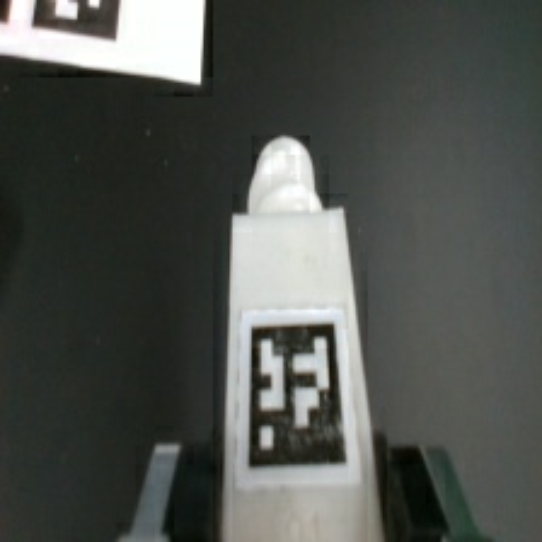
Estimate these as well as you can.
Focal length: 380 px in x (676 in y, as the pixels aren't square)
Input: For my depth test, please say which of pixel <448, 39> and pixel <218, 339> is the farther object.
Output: Pixel <448, 39>.
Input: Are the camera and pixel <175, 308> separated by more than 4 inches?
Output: Yes.
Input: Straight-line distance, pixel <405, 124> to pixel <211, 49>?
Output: ~4.6 inches.
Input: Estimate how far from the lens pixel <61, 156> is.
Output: ~8.0 inches.
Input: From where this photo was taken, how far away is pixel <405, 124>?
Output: ~9.0 inches.
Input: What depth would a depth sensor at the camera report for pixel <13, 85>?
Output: ~8.1 inches.
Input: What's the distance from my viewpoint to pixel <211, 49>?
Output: ~8.7 inches.
